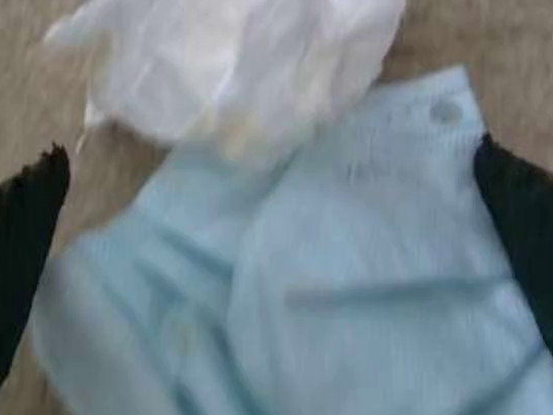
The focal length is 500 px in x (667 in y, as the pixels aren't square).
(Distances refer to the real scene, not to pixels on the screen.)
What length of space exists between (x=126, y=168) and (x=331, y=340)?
0.228ft

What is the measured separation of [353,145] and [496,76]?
42 mm

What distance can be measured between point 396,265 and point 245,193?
3.7 cm

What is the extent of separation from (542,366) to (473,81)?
0.058m

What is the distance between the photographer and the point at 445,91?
0.131 m

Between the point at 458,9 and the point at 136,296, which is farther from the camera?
the point at 458,9

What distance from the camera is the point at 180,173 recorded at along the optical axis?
0.126m

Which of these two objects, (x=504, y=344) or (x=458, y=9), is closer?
(x=504, y=344)

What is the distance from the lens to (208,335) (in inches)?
4.38

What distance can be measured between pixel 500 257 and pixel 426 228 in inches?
0.63

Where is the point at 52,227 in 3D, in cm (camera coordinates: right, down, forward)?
(-5.2, 0.3, 11.2)

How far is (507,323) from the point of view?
0.350 ft

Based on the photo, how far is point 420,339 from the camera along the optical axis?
4.18 inches

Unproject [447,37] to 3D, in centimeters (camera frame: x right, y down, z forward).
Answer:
(4.7, -3.6, 14.1)

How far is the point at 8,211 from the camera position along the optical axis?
0.300ft

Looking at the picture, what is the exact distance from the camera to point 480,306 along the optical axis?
0.109m

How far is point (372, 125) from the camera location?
5.04 inches

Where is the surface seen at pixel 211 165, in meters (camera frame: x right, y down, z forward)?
(-0.017, -0.008, 0.125)

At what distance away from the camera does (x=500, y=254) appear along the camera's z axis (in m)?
0.114

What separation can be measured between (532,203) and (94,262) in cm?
9.7

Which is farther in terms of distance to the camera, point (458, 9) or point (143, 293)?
point (458, 9)
